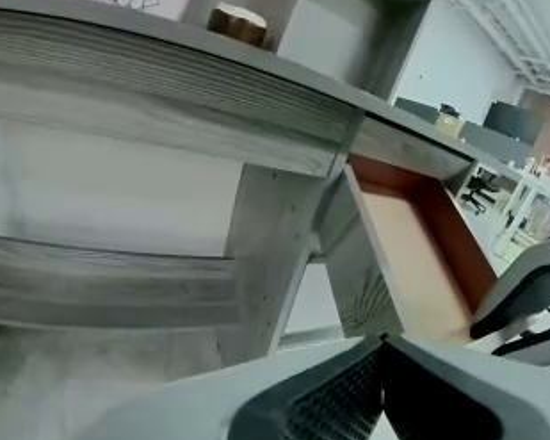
What's the 3D distance pixel <504, 31> to pixel <522, 52>? I need it in mm. Number only.
=> 631
distance camera pixel <522, 52>
I need it in mm. Number only.
=> 2573
From where this photo was taken, how far away is pixel <438, 360>? I need it in mm. Number only.
=> 71
